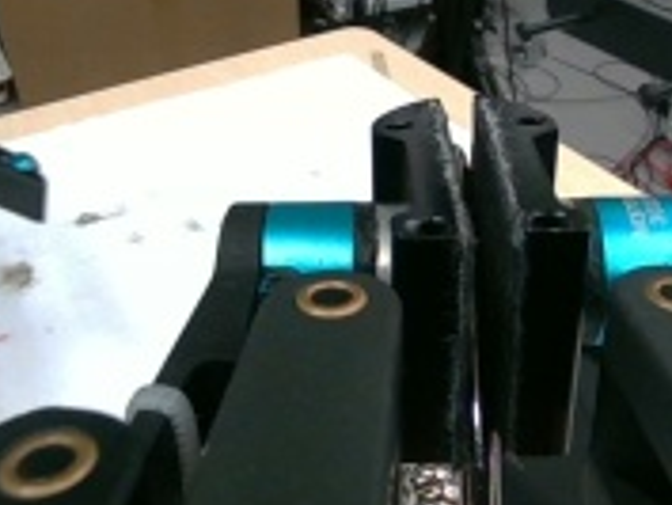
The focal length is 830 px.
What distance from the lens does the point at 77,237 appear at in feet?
1.781

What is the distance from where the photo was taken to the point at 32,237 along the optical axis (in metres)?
0.545

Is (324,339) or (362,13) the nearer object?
(324,339)

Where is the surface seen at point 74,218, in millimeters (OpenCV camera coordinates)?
(-172, -23, 559)

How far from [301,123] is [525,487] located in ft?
1.302

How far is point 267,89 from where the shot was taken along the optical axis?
27.83 inches

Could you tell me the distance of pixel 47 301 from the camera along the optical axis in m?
0.492

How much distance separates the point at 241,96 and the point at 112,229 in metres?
0.199

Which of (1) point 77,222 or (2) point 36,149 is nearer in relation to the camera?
(1) point 77,222

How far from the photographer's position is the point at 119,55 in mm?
2033

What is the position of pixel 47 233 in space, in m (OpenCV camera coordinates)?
(-0.186, -0.013, 0.547)

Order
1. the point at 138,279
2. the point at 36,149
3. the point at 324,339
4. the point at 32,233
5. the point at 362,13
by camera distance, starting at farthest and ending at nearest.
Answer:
1. the point at 362,13
2. the point at 36,149
3. the point at 32,233
4. the point at 138,279
5. the point at 324,339

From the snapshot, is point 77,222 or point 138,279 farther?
point 77,222

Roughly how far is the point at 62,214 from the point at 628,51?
388 mm

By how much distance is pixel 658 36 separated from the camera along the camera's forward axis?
0.316m

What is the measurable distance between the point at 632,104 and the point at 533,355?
7.077ft

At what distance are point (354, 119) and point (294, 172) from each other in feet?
0.305

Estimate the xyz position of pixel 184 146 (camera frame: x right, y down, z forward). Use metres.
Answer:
(-0.114, -0.081, 0.631)

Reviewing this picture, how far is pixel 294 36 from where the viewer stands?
2.168 metres

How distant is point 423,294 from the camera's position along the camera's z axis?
0.085 meters

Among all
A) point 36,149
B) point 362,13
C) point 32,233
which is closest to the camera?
point 32,233

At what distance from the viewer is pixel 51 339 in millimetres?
466

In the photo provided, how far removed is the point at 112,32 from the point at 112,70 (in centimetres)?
9.7
